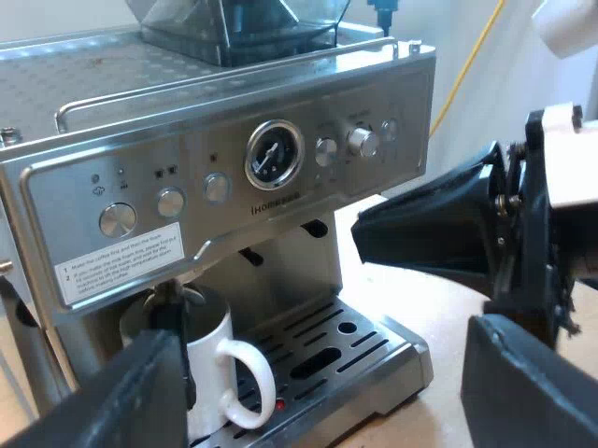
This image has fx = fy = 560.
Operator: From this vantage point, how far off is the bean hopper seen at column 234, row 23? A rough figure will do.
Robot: About 38 cm
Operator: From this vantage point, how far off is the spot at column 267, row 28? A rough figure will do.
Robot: About 40 cm
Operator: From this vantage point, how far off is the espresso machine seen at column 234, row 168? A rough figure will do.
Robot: About 33 cm
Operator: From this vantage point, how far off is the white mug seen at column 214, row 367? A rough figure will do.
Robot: About 41 cm
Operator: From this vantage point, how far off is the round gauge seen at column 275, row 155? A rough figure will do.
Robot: About 35 cm
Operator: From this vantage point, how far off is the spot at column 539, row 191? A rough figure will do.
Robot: About 21 cm
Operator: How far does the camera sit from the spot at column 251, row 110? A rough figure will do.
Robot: About 33 cm
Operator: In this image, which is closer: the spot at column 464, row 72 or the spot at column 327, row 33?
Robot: The spot at column 327, row 33
